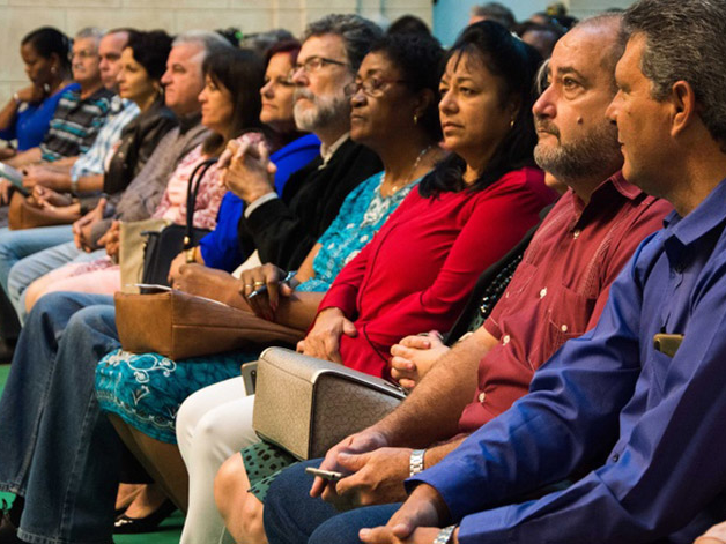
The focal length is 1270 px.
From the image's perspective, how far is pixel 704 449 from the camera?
164cm

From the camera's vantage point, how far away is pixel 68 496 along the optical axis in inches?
140

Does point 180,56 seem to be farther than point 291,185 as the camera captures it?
Yes

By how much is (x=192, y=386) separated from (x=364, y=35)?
5.09 ft

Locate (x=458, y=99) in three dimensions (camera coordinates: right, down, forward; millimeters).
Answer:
(234, -423, 3104)

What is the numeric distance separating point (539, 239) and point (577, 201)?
0.12 meters

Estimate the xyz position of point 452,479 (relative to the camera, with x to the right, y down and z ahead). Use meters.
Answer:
(0.14, 0.32, 1.96)

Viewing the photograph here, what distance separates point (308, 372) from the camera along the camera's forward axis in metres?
2.58

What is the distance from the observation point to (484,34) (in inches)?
122

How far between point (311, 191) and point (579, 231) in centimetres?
178

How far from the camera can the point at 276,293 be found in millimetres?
3515

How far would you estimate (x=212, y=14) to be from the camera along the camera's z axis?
10747 millimetres

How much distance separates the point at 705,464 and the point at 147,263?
3.18 meters

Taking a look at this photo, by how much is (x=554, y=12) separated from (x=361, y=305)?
4.93 m

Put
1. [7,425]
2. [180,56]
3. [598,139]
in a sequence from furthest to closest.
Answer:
[180,56], [7,425], [598,139]

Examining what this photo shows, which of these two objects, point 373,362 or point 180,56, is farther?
point 180,56

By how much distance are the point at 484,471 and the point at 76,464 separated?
1908mm

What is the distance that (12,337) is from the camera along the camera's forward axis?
20.9 feet

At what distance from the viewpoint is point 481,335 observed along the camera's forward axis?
2596 mm

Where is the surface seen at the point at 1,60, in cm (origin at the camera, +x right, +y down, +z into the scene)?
(-303, -178, 1072)

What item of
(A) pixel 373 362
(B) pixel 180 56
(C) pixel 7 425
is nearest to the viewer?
(A) pixel 373 362

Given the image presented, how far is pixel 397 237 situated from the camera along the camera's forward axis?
3.24m

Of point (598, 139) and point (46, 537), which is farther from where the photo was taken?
point (46, 537)
